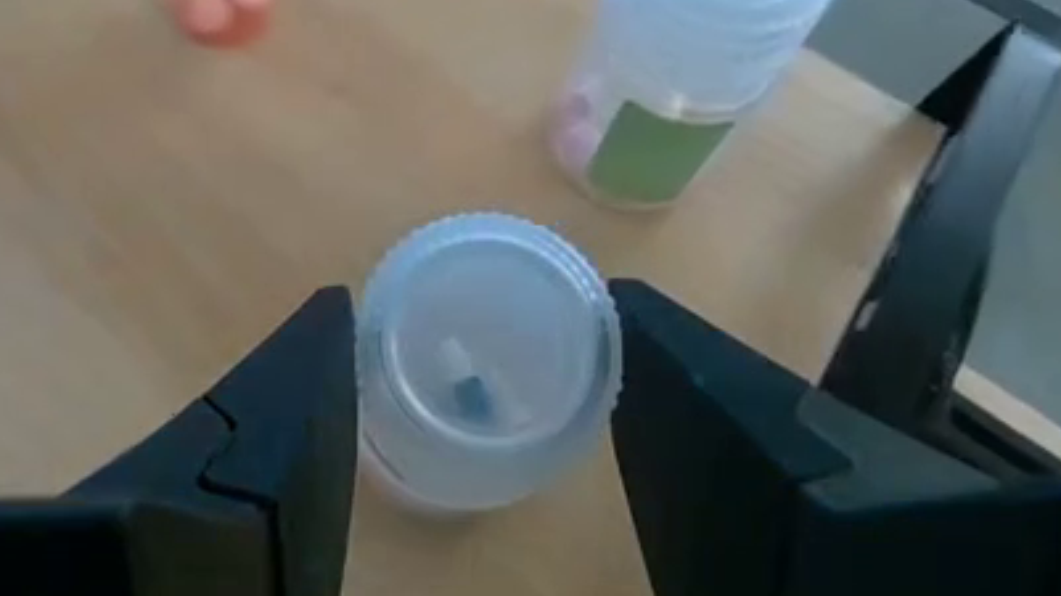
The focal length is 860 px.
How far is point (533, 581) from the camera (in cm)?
14.0
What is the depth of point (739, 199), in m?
0.176
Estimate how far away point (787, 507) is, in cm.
6.1
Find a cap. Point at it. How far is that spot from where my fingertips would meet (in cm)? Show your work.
Where the fingertips would meet: pixel (487, 320), depth ≈ 10.9 cm
Cap: pixel (488, 327), depth ≈ 9.8 cm
Forward = object depth − fingertip depth = 9.8 − 10.9 = -1.1 cm
Right of the fingertips ≈ -0.1 cm
Down from the fingertips ≈ -0.1 cm
Total distance = √(forward² + right² + down²) = √((-1.1)² + (-0.1)² + (-0.1)²) = 1.1 cm
